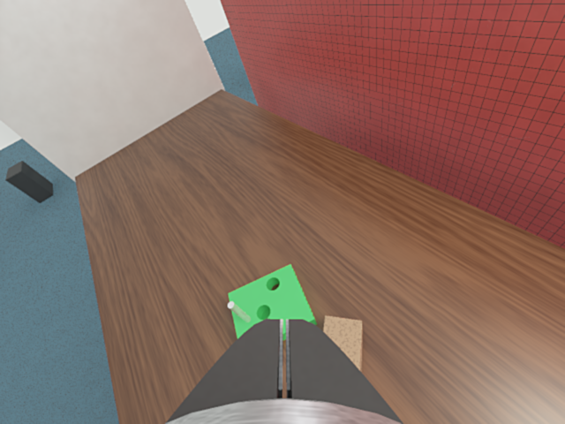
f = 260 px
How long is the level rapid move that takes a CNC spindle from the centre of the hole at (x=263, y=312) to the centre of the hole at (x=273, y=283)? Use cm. 5 cm
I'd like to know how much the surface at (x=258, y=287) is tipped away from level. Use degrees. 0 deg
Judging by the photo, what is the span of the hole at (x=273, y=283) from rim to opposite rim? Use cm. 2 cm
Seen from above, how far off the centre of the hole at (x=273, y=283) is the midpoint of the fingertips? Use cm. 18 cm
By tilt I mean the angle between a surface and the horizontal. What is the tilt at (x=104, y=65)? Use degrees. 90 deg
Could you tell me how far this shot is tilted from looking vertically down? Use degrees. 42 deg
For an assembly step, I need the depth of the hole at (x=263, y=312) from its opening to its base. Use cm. 2 cm
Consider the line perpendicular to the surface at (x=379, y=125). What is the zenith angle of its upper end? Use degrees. 90 deg
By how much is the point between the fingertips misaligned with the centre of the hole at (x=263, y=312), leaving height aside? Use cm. 16 cm
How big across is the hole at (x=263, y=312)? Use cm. 2 cm
